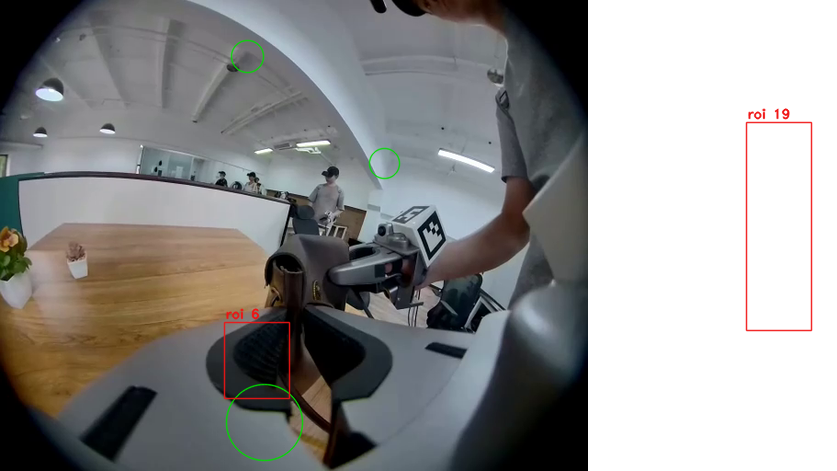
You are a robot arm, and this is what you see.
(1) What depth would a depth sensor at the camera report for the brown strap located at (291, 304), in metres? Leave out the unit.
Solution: 0.10
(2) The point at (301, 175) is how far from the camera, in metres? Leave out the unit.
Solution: 4.88
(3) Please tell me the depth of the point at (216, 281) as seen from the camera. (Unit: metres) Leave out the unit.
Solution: 0.34
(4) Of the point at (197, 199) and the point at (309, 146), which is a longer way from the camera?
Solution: point at (309, 146)
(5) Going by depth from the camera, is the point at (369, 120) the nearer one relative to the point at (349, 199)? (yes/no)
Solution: Yes
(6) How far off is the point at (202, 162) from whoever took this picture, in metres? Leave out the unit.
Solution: 4.48
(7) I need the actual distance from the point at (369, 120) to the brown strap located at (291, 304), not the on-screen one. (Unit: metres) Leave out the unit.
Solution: 2.95
